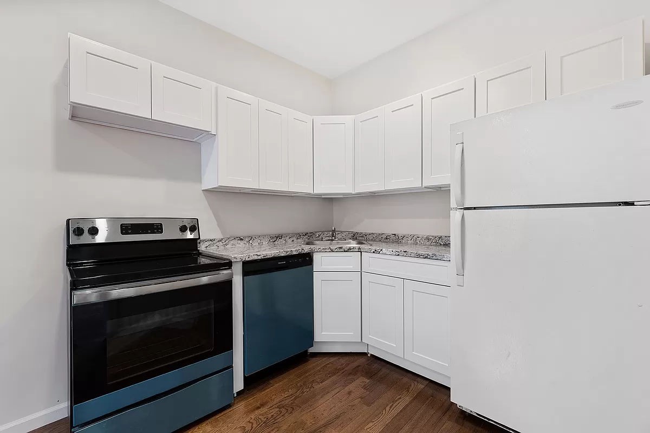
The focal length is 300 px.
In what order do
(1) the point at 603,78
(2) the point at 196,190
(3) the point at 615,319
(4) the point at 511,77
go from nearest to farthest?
(3) the point at 615,319 → (1) the point at 603,78 → (4) the point at 511,77 → (2) the point at 196,190

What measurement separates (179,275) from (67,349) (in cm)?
84

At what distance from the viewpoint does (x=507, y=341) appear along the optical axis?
4.98 ft

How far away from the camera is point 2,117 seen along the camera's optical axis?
1.63 metres

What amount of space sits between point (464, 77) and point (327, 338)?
2486 millimetres

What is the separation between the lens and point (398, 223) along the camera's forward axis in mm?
2922

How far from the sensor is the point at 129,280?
57.1 inches

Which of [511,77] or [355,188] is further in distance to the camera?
[355,188]

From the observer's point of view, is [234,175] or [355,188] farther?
[355,188]

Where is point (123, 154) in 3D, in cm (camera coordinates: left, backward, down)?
(139, -205, -43)

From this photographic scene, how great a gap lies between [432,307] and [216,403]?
1.51m

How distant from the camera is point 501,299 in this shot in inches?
60.7

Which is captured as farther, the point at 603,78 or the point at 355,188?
the point at 355,188

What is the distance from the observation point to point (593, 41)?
1.65m

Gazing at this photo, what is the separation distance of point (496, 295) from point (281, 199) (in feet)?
6.82

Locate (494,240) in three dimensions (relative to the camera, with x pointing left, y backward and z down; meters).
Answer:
(-0.90, -1.57, 0.13)

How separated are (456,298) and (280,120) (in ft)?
6.52

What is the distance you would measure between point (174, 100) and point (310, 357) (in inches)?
87.9

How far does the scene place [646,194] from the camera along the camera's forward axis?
116 cm

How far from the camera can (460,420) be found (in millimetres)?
1729

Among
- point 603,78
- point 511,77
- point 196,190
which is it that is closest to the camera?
point 603,78

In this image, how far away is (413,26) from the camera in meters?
2.63

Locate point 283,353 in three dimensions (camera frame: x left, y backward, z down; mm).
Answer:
(313, -2234, 1038)
